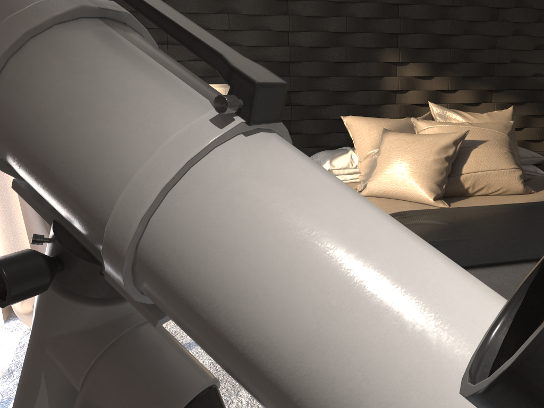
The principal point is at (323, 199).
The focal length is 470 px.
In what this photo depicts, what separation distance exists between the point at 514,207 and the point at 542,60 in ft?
6.30

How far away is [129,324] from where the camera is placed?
0.27m

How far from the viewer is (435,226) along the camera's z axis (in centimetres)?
202

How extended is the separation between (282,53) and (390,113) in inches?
35.3

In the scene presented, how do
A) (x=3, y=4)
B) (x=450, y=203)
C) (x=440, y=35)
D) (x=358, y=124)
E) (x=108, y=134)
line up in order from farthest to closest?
(x=440, y=35)
(x=358, y=124)
(x=450, y=203)
(x=3, y=4)
(x=108, y=134)

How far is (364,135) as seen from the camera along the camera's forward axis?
288 centimetres

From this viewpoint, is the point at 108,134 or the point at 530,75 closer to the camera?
the point at 108,134

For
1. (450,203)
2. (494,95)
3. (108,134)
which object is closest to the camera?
(108,134)

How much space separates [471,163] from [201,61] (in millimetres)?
1836

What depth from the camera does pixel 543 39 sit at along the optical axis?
364cm

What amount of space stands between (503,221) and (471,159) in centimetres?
60

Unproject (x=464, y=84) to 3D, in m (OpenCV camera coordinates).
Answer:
(1.08, -0.88, 3.56)

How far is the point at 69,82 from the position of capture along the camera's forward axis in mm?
202

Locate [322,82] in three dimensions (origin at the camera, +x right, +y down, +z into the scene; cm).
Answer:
(-1, -83, 332)

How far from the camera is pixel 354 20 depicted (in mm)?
3249

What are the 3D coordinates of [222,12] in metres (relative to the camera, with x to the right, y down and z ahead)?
(-0.66, -1.23, 3.08)

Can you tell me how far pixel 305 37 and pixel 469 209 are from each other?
1.72 meters

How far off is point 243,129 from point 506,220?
2.06 meters

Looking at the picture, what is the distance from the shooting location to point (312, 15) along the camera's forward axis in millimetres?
3177

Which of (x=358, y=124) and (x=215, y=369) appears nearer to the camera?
(x=215, y=369)

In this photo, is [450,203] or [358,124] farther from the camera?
[358,124]

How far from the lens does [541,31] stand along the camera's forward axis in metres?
3.58

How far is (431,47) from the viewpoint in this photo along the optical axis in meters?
3.41
